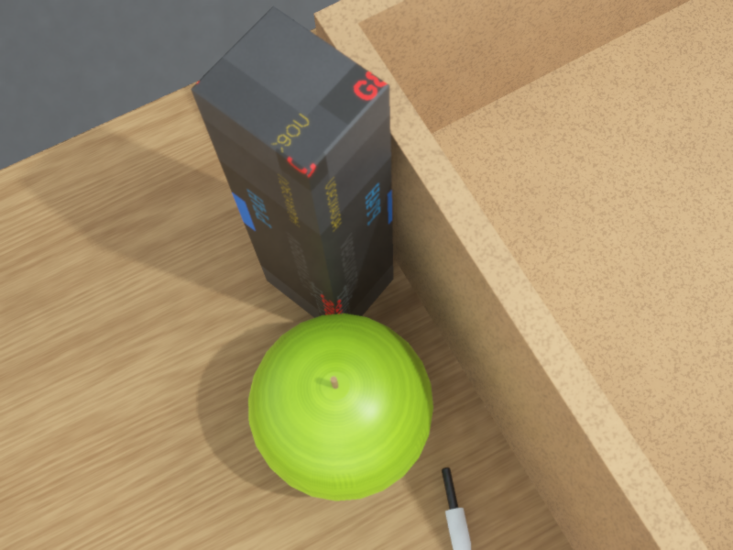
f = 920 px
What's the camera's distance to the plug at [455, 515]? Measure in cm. 39.0 centimeters.
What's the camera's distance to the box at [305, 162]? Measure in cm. 26.8 centimeters.
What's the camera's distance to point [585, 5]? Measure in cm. 42.7 centimeters.
